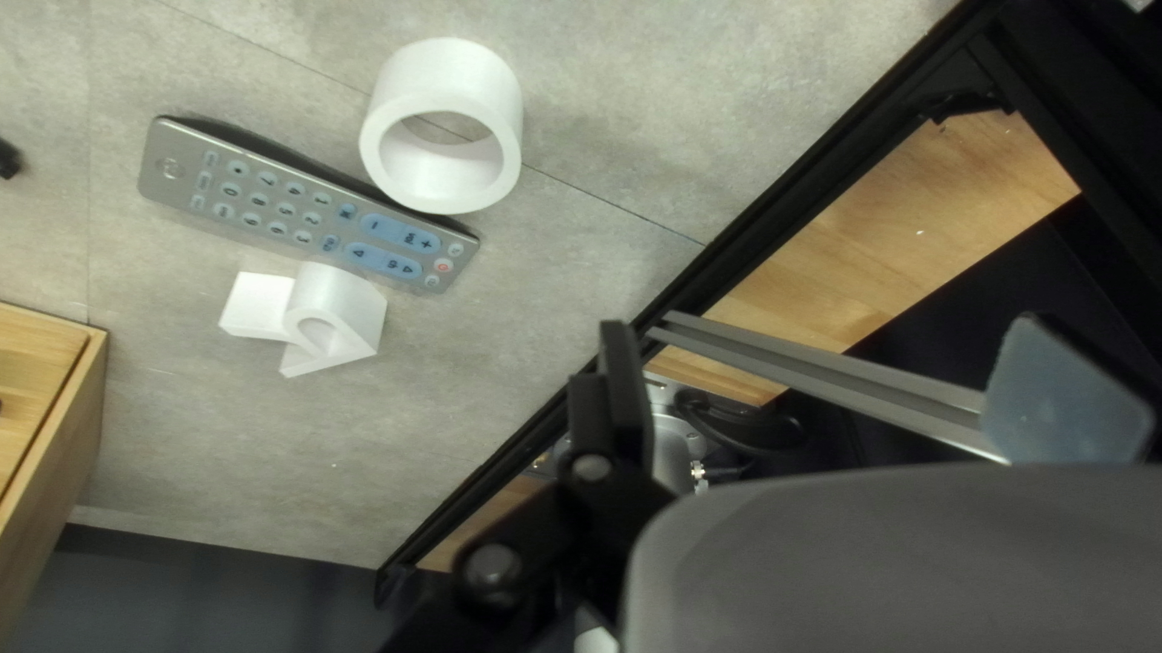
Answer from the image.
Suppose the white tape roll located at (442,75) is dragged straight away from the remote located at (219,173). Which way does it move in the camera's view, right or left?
right
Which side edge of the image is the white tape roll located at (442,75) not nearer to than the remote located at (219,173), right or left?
left
